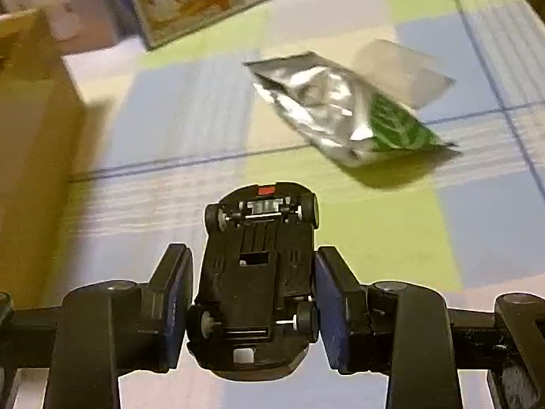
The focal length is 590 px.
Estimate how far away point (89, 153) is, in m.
0.564
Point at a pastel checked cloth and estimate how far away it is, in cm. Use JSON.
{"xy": [544, 201], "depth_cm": 37.7}
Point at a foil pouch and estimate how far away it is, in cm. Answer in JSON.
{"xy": [321, 97], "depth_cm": 48.3}
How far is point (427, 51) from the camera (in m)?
0.563
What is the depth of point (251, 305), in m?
0.124
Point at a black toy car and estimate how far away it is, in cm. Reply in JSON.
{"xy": [250, 319], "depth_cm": 12.1}
